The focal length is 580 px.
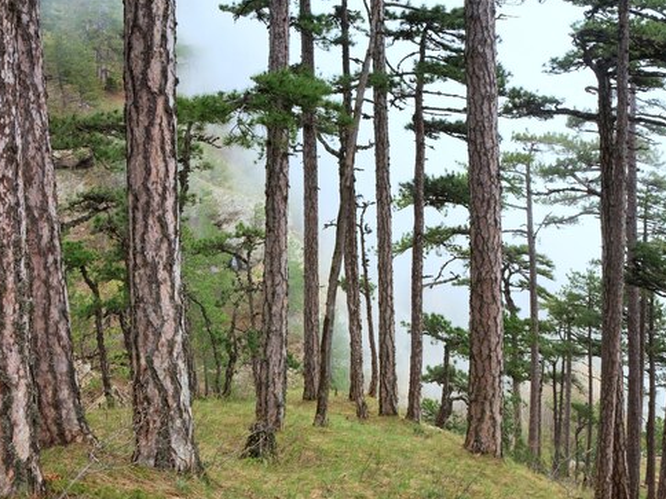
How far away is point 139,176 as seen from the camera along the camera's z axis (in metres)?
4.50

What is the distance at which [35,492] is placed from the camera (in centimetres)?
335

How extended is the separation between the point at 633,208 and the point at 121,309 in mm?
14109

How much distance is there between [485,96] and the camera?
8.56 meters

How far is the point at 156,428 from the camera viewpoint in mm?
4455

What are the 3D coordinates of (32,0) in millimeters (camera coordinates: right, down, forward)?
(-2762, -2284, 5343)

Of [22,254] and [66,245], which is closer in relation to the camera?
[22,254]

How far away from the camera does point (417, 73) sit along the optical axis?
42.8ft

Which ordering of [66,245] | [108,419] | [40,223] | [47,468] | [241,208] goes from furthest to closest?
[241,208] > [66,245] > [108,419] > [40,223] > [47,468]

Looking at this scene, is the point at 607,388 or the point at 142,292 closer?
the point at 142,292

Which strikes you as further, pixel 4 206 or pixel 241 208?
pixel 241 208

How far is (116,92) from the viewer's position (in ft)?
188

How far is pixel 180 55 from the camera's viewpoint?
71.8 meters

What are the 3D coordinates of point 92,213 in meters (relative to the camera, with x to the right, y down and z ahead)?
(-4.81, -0.71, 11.52)

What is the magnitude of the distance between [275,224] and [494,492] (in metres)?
4.44

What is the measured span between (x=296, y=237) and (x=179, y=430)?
44729 millimetres

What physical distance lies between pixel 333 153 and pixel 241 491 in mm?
6463

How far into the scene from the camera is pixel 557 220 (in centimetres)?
1996

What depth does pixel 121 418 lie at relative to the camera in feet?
31.8

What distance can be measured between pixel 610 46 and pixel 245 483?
10494mm

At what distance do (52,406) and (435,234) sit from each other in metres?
11.9

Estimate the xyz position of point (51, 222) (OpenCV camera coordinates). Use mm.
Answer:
(-2562, -249, 5229)

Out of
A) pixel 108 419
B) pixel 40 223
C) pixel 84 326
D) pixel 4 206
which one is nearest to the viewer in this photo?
pixel 4 206
